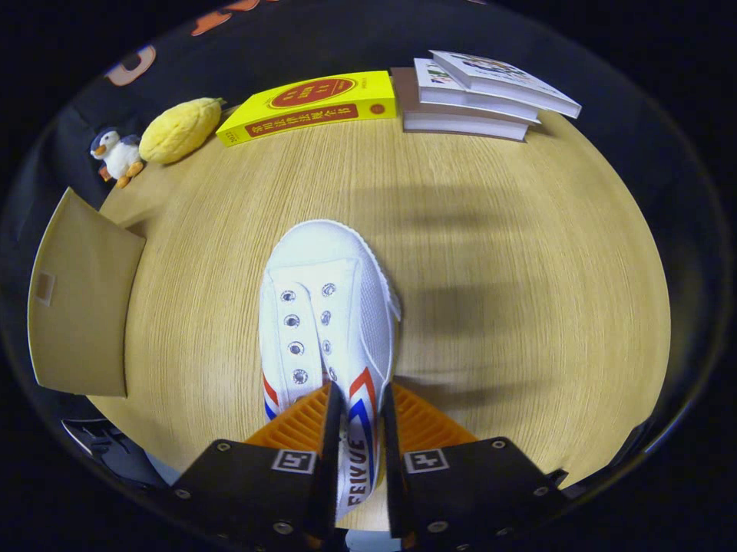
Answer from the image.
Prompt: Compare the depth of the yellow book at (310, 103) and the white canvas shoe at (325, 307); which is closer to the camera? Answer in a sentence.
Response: The white canvas shoe is in front.

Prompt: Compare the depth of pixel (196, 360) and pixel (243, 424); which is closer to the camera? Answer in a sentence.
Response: Pixel (243, 424) is in front.

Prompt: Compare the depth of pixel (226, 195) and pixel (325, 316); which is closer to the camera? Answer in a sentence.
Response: Pixel (325, 316) is in front.

